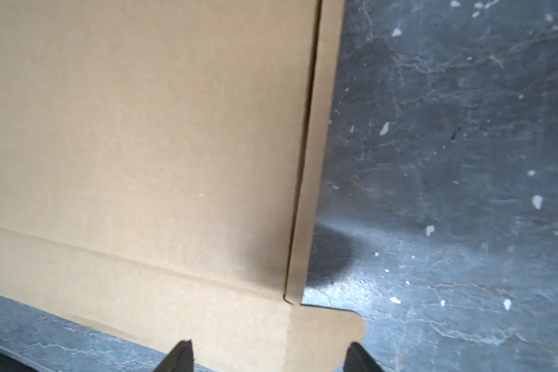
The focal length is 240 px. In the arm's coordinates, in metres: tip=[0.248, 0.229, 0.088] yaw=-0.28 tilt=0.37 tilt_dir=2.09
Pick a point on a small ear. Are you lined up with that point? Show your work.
Small ear: pixel (314, 339)
Going straight down, the gripper lands at: (292, 301)
Error right in the picture ≈ 0.012 m
Error up in the picture ≈ -0.021 m
Picture right, in the arm's axes = (cos(yaw), sin(yaw)) = (cos(-0.28), sin(-0.28)) = (0.961, -0.276)
Picture up, in the arm's axes = (-sin(yaw), cos(yaw)) = (0.276, 0.961)
Move = error right × picture right + error up × picture up = 0.012 × (0.961, -0.276) + (-0.021) × (0.276, 0.961) = (0.006, -0.023) m
Target = tip + move = (0.248, 0.229) + (0.006, -0.023) = (0.254, 0.206) m
Distance to move = √(0.006² + (-0.023)²) = 0.024 m
Lined up (within 0.02 m)? 0.024 ≥ 0.02, so no
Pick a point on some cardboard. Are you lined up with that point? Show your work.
Cardboard: pixel (135, 121)
Going straight down, the gripper lands at: (292, 301)
Error right in the picture ≈ -0.082 m
Error up in the picture ≈ 0.088 m
Picture right, in the arm's axes = (cos(yaw), sin(yaw)) = (cos(-0.28), sin(-0.28)) = (0.961, -0.276)
Picture up, in the arm's axes = (-sin(yaw), cos(yaw)) = (0.276, 0.961)
Move = error right × picture right + error up × picture up = -0.082 × (0.961, -0.276) + 0.088 × (0.276, 0.961) = (-0.055, 0.107) m
Target = tip + move = (0.248, 0.229) + (-0.055, 0.107) = (0.193, 0.336) m
Distance to move = √((-0.055)² + 0.107²) = 0.120 m
Lined up (within 0.02 m)? 0.120 ≥ 0.02, so no
